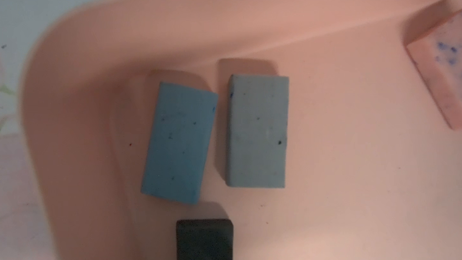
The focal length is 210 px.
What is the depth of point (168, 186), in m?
0.086
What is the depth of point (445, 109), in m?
0.097
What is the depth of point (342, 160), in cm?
9.9
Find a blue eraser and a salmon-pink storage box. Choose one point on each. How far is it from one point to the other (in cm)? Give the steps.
Blue eraser: at (185, 110), depth ≈ 8.5 cm
Salmon-pink storage box: at (385, 237), depth ≈ 10.3 cm
Gap across the image ≈ 10.9 cm
Depth gap = 10.3 − 8.5 = 1.8 cm
Distance = √(gap across the image² + depth gap²) = √(10.9² + 1.8²) = 11.0 cm
